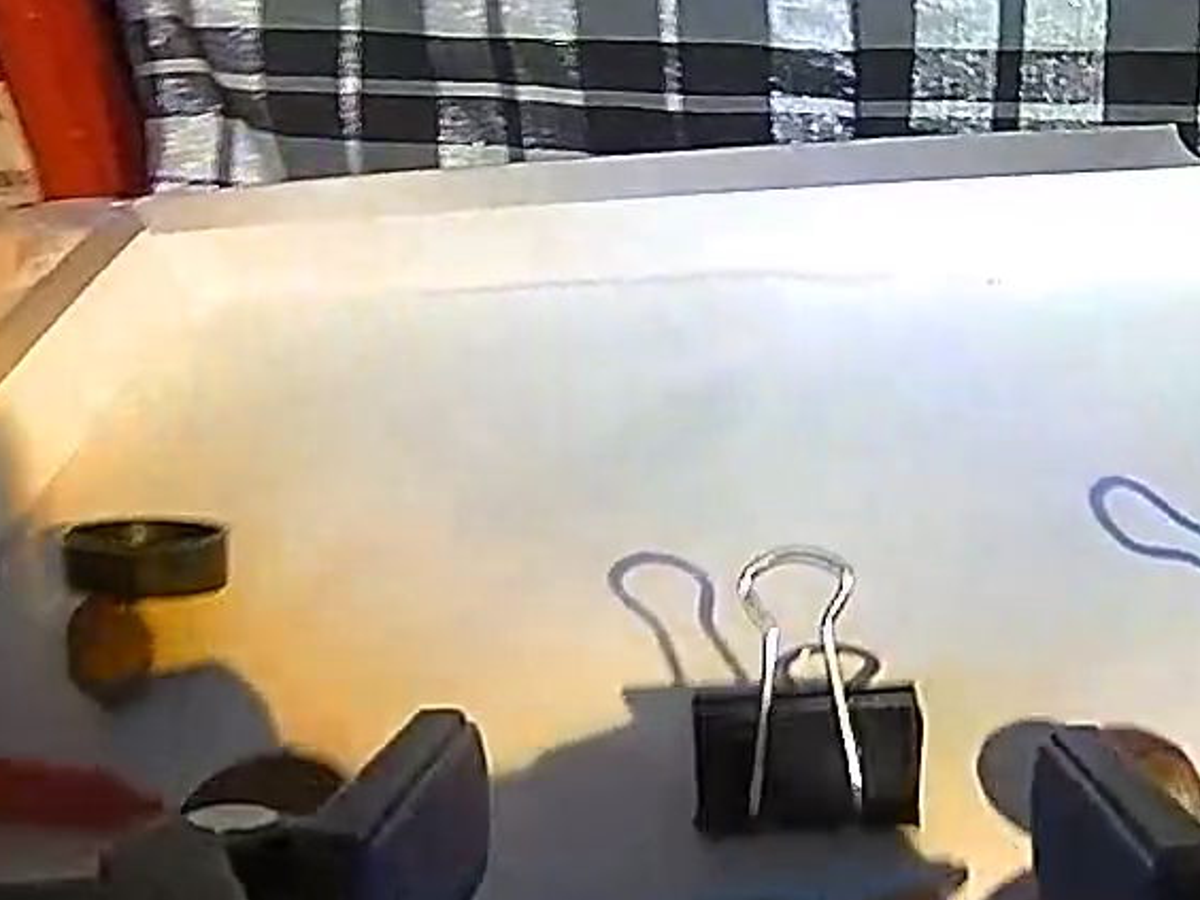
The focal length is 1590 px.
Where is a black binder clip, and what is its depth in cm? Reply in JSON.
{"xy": [788, 754], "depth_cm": 22.6}
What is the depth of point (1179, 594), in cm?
25.8
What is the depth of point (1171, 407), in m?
0.300
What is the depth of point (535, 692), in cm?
26.2
